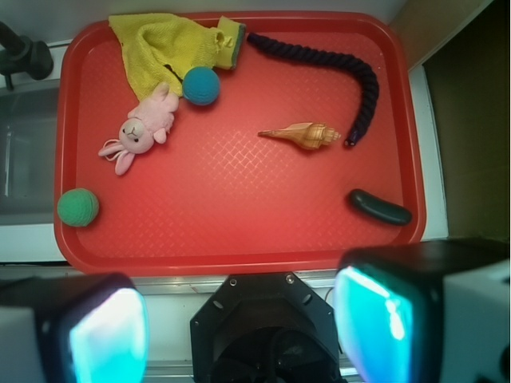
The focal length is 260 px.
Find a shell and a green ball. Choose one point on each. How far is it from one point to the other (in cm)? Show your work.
Shell: pixel (307, 136), depth ≈ 27.6 cm
Green ball: pixel (78, 207), depth ≈ 25.6 cm
Offset in the image plane ≈ 24.3 cm
Depth offset = 27.6 − 25.6 = 2.0 cm
Straight-line distance = √(offset in the image plane² + depth offset²) = √(24.3² + 2.0²) = 24.4 cm
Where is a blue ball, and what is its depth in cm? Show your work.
Pixel: (201, 84)
Edges: (201, 67), (201, 105)
Apparent span = 105 − 67 = 38 px
True span ≈ 3.8 cm
Depth = focal length × true span / apparent span = 260 × 3.8 / 38 = 26.0 cm
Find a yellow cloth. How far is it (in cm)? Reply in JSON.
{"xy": [168, 39], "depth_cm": 27.5}
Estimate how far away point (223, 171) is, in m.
0.291
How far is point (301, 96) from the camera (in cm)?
30.1
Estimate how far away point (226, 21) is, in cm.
27.2
